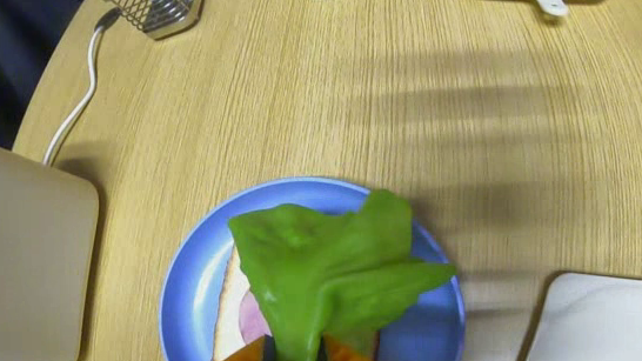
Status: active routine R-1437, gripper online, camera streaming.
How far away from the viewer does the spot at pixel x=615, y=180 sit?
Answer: Close to 0.206 meters.
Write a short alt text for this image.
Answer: A gripper holds a green leafy piece over bread on a blue plate on a wooden table.
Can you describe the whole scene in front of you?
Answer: I'm looking down at a light wooden table with a curved edge. Near the bottom, my orange-tipped gripper is at a green leaf-like piece over a blue plate, with bread and a round pink slice partly visible beneath it. Pale flat-looking objects are cut off at the left and right, and a metal mesh object and a white cable are at the top left.
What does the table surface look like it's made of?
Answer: Light wood or wood-grain laminate
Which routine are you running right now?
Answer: I'm running routine R-1437.
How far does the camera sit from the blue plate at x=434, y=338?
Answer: Estimated at 0.197 meters.
